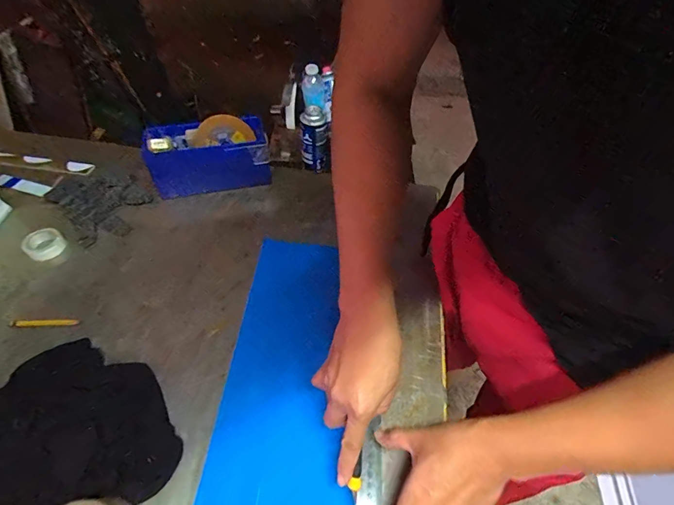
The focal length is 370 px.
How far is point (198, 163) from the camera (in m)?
0.621
